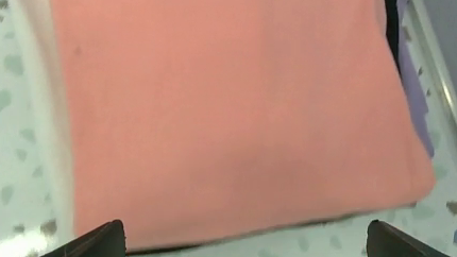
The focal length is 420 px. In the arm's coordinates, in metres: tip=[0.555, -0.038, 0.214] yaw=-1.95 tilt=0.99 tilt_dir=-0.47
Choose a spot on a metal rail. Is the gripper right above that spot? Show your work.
Metal rail: pixel (456, 133)
Going straight down, the gripper lands at: (220, 229)
Gap right in the picture: about 0.226 m
Gap up in the picture: about 0.089 m
Picture right, in the arm's axes = (cos(yaw), sin(yaw)) = (cos(-1.95), sin(-1.95)) = (-0.370, -0.929)
Picture up, in the arm's axes = (-sin(yaw), cos(yaw)) = (0.929, -0.370)
Move = gap right * picture right + gap up * picture up = 0.226 * (-0.370, -0.929) + 0.089 * (0.929, -0.370) = (-0.001, -0.243) m
Target = tip + move = (0.555, -0.038) + (-0.001, -0.243) = (0.554, -0.281) m
Length of the move = sqrt((-0.001)^2 + (-0.243)^2) = 0.243 m
Lined up (within 0.02 m)? 0.243 >= 0.02, so no
